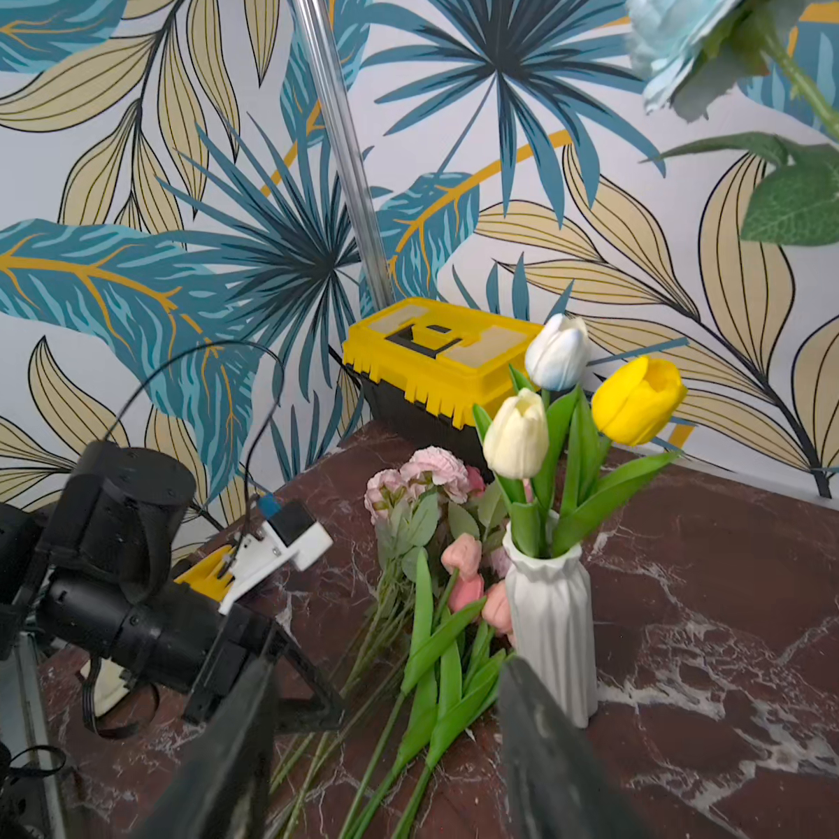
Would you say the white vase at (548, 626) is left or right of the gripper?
right

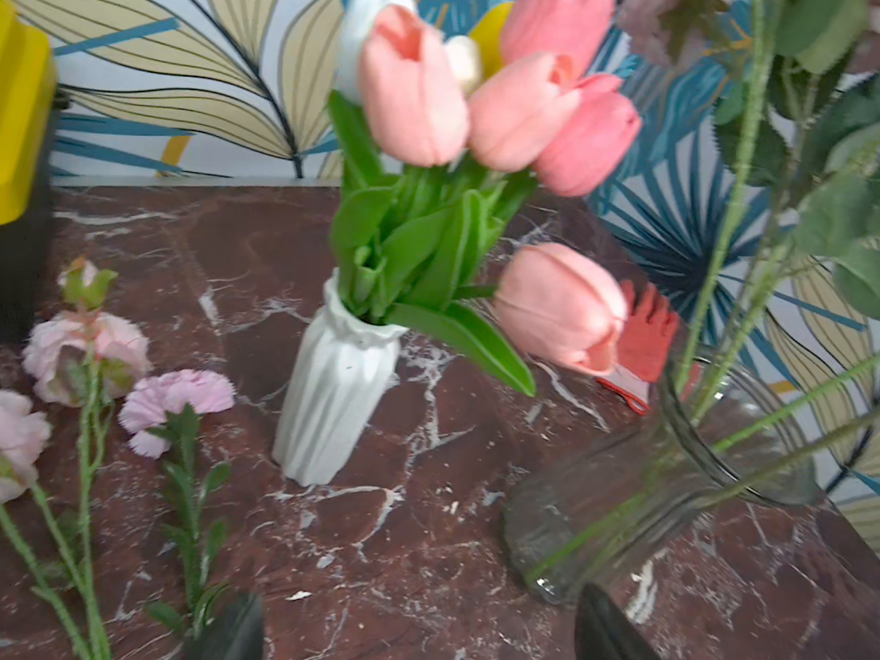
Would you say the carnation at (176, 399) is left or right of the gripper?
left

